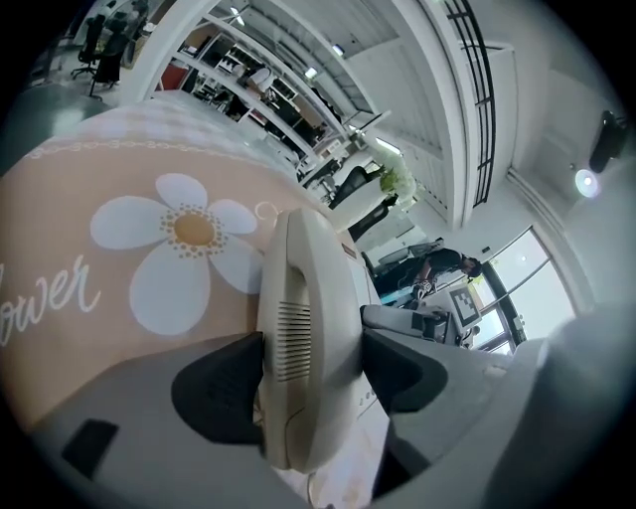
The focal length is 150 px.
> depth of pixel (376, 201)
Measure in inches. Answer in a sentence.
Pixel (376, 201) appears at a camera distance of 14.4 in.
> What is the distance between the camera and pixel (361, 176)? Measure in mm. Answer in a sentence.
Looking through the camera, pixel (361, 176) is about 902 mm away.
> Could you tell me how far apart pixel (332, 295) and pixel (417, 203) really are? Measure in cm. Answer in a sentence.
The segment joining pixel (332, 295) and pixel (417, 203) has a length of 443.3 cm.
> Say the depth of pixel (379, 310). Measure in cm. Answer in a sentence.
Relative to the camera, pixel (379, 310) sits at a depth of 14.7 cm.
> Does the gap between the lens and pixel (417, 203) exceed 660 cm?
no
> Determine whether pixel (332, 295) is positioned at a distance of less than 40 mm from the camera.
no
